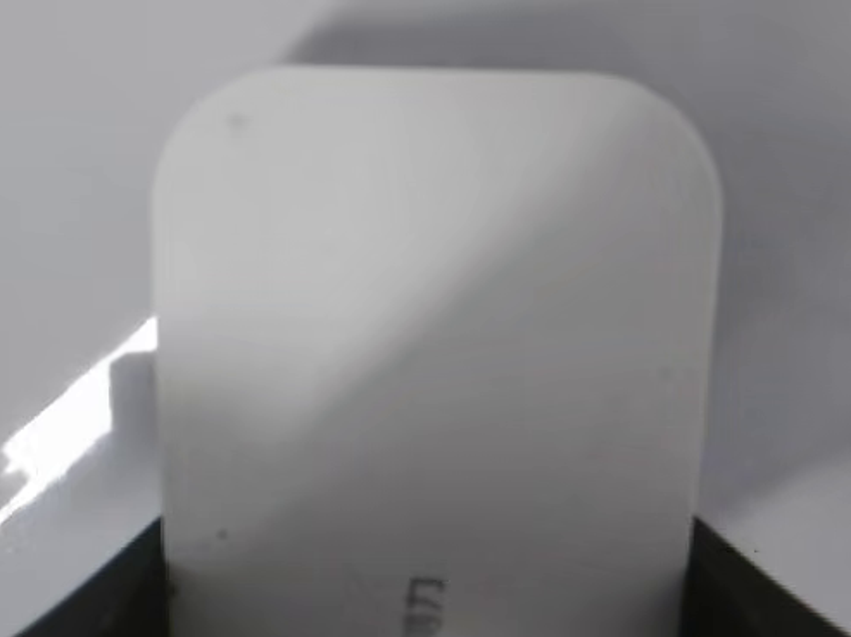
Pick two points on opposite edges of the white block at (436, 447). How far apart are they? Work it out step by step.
Real span ≈ 6.1 cm
Edges: (163, 447), (701, 447)
Apparent span = 701 − 163 = 538 px
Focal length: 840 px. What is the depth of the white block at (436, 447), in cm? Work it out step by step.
Depth = focal length × real span / apparent span = 840 × 6.1 / 538 = 9.5 cm
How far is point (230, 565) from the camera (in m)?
0.10
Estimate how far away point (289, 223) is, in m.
0.09
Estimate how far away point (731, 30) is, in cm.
14.0
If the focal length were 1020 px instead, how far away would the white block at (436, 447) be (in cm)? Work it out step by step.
Depth = focal length × real span / apparent span = 1020 × 6.1 / 538 = 11.6 cm
